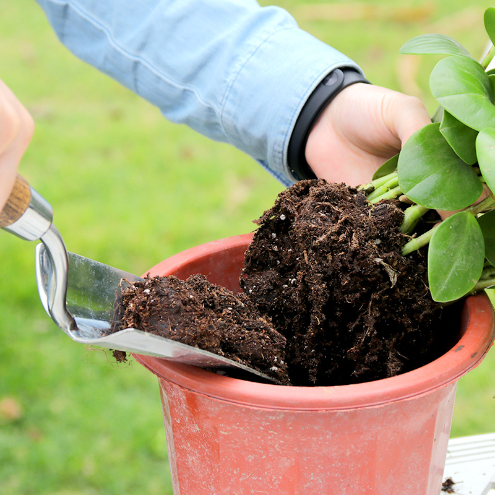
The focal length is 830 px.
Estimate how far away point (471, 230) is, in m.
0.393
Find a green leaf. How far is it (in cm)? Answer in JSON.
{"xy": [455, 257], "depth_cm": 38.8}
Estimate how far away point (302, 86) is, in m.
0.499
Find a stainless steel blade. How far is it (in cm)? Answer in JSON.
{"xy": [101, 310], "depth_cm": 39.9}
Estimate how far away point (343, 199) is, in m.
0.430
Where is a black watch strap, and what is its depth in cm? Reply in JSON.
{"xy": [313, 114], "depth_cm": 50.6}
